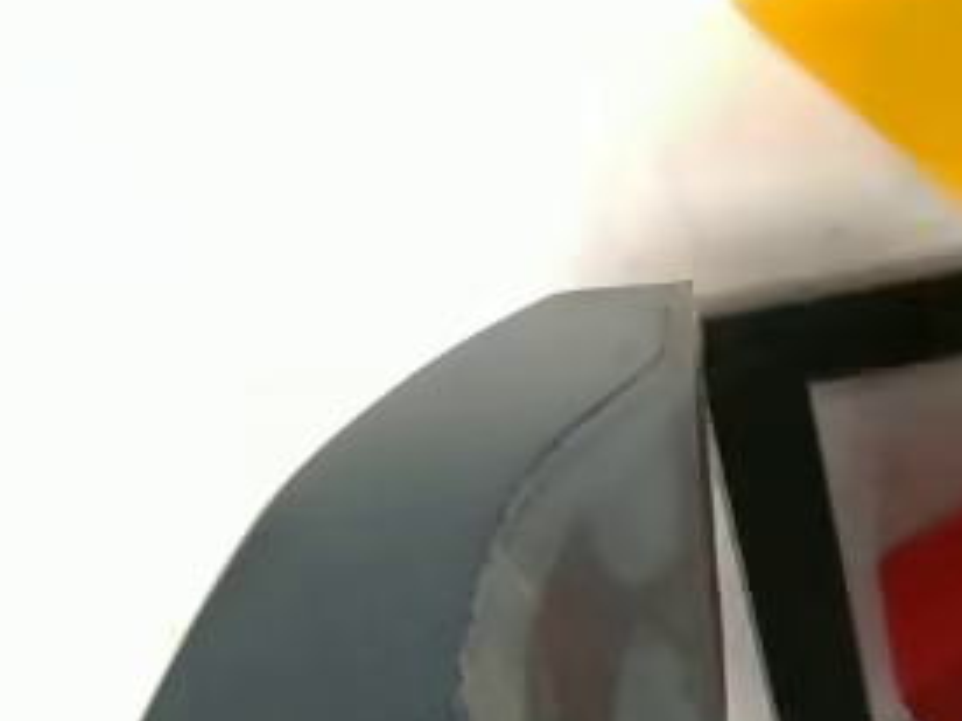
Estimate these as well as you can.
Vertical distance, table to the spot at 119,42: 0 in
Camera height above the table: 8 in
